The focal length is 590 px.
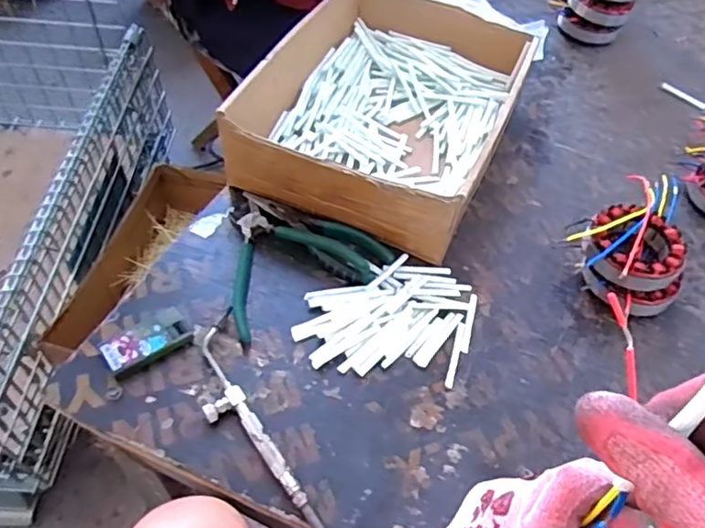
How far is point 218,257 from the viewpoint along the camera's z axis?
0.552 m

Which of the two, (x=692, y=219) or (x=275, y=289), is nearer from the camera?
(x=275, y=289)

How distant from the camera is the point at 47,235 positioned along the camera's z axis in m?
0.847

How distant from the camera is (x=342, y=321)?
0.511 m

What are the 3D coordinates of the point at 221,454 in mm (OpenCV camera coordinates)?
(-97, 142, 437)

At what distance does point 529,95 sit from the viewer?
751mm

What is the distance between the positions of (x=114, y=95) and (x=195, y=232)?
2.025 ft

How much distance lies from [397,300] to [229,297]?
15.0cm

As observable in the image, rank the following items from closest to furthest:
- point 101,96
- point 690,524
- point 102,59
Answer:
point 690,524
point 101,96
point 102,59

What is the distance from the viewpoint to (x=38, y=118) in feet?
4.408

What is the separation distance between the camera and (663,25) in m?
0.893

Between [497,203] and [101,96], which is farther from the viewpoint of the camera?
[101,96]

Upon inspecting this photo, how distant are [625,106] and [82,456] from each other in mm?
1016

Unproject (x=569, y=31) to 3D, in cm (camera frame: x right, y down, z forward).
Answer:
(31.3, -33.5, 84.0)

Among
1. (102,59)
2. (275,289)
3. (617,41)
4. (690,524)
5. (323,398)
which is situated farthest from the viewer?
(102,59)

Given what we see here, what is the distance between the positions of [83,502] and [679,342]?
92.0cm

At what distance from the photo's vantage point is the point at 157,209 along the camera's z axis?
39.91 inches

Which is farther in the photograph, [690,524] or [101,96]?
[101,96]

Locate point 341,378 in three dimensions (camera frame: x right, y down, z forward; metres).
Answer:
(-0.009, 0.095, 0.485)

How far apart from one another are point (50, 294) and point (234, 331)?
19.89 inches

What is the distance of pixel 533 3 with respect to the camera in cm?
90.3

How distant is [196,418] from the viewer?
456mm

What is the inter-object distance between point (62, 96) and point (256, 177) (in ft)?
3.124
